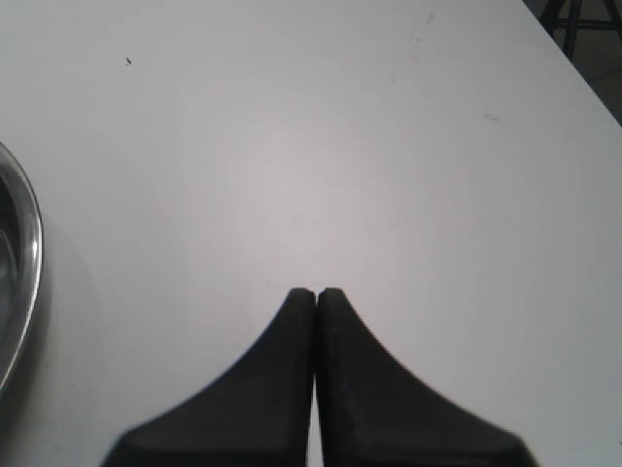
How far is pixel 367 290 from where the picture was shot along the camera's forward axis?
226 millimetres

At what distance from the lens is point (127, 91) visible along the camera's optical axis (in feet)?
0.932

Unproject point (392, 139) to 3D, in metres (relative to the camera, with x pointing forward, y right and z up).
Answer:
(0.281, 0.048, 0.044)

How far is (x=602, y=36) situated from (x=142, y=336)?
186.4 centimetres

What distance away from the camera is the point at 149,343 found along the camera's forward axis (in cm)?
20.4

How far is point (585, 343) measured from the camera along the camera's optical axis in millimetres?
220

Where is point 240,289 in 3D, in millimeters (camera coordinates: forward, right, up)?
(221, -32, -34)

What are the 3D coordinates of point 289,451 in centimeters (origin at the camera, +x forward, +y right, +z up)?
(5.1, -0.2, -2.5)

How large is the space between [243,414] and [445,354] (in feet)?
0.552

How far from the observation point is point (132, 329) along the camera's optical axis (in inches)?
8.16

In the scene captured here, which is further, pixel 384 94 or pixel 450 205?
pixel 384 94

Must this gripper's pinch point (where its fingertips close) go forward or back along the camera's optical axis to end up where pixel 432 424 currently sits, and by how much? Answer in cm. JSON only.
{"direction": "back", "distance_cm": 6.0}

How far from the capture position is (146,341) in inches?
8.07

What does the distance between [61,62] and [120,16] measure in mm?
56

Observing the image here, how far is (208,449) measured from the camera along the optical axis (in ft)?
0.169

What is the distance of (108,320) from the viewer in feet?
0.684

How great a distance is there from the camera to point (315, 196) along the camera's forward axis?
9.99 inches

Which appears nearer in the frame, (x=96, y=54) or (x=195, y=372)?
(x=195, y=372)

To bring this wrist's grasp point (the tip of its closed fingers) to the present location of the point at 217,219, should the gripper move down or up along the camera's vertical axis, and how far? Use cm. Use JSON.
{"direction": "up", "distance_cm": 3.1}

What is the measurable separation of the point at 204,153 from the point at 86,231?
0.072 meters

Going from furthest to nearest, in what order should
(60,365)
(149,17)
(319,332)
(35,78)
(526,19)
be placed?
1. (526,19)
2. (149,17)
3. (35,78)
4. (60,365)
5. (319,332)

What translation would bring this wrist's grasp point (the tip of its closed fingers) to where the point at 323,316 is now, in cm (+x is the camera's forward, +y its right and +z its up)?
(-2.0, 0.1, 1.3)

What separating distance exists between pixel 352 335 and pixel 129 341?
0.144 meters

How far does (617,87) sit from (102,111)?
162.6 centimetres

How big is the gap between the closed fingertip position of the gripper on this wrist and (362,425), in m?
0.062

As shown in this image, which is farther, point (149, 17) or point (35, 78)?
point (149, 17)

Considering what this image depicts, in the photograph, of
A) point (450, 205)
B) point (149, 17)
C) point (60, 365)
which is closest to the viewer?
point (60, 365)
